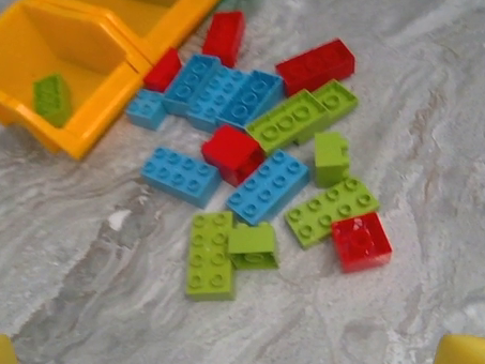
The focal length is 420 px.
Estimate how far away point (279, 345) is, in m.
0.278
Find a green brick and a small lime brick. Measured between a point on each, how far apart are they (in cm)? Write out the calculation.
Green brick: at (348, 199), depth ~ 31.1 cm
Small lime brick: at (253, 251), depth ~ 28.4 cm
Offset across the image ~ 8.1 cm
Depth offset = 31.1 - 28.4 = 2.7 cm
Total distance = sqrt(offset across the image**2 + depth offset**2) = sqrt(8.1**2 + 2.7**2) = 8.5 cm
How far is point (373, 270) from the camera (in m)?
0.289
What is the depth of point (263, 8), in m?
0.467
